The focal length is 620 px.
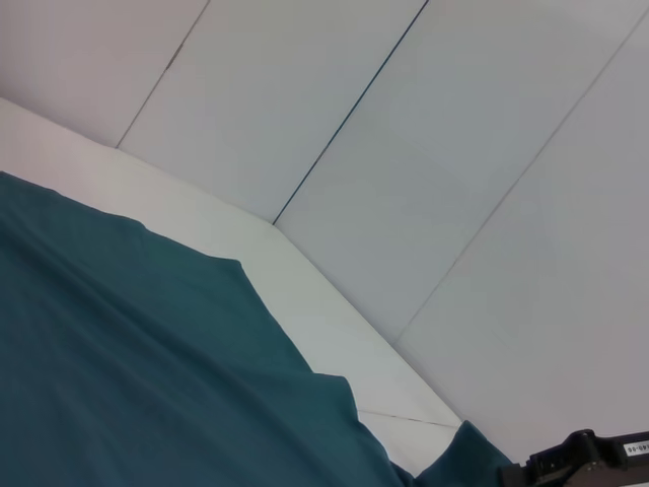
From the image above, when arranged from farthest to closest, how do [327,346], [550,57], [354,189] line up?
[354,189], [550,57], [327,346]

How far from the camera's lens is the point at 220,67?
992mm

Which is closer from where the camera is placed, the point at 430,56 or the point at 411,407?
the point at 411,407

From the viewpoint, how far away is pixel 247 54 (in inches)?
39.53

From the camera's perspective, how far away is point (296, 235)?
1210mm

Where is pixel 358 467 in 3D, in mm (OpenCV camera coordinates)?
(36, 193, 547)

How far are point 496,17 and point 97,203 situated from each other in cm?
71.5

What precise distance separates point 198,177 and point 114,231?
17.09 inches

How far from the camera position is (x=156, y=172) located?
999 millimetres

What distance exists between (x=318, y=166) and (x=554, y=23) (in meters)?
0.48

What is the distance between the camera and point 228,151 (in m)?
1.09

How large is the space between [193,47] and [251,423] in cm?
64.9

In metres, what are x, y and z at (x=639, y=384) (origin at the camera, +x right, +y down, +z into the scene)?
(0.411, 0.174, 0.798)

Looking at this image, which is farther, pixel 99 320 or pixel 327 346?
pixel 327 346

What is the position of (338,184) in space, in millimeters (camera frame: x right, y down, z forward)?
(39, -122, 1175)

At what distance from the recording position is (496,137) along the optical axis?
0.99 metres

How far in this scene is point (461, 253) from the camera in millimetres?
992

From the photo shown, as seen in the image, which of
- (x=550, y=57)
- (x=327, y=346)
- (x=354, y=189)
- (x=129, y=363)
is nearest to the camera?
(x=129, y=363)

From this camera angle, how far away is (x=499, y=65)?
39.93 inches

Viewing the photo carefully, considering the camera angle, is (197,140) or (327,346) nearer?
(327,346)

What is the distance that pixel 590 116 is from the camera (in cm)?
90.8

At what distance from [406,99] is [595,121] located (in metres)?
0.33

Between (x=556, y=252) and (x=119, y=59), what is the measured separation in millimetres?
689
